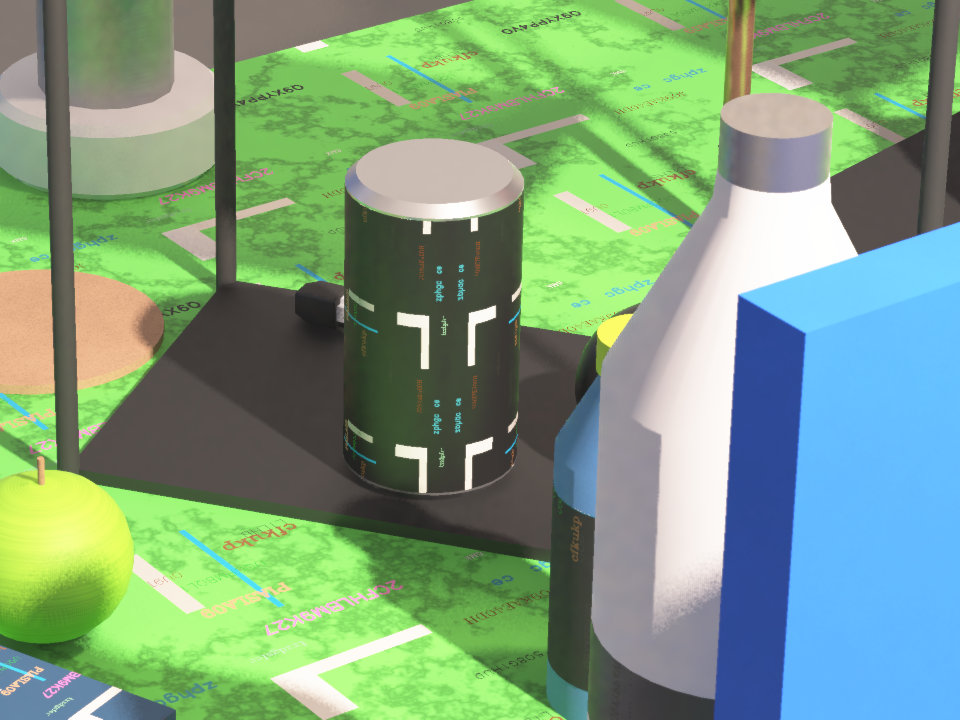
Range to the point at x=63, y=190? Tell me briefly. Answer: Roughly 4.8 feet from the viewpoint.
Which is closer: the point at x=305, y=163, the can near x=432, y=317? Tell me briefly. Answer: Should be the can near x=432, y=317.
What's the distance from my viewpoint to the point at x=596, y=71? Answer in a sentence. Answer: It's roughly 6.2 feet from the lens.
Could you check which is nearer to the camera, the point at x=817, y=67 or the point at x=455, y=475? Tell me briefly. Answer: The point at x=455, y=475.
How far away does the point at x=137, y=570 sit from the point where this was shot? Tell me briefly. Answer: Looks like 4.8 feet.
What's the depth to the point at x=15, y=118? Tell me briefly. Answer: Close to 5.7 feet.
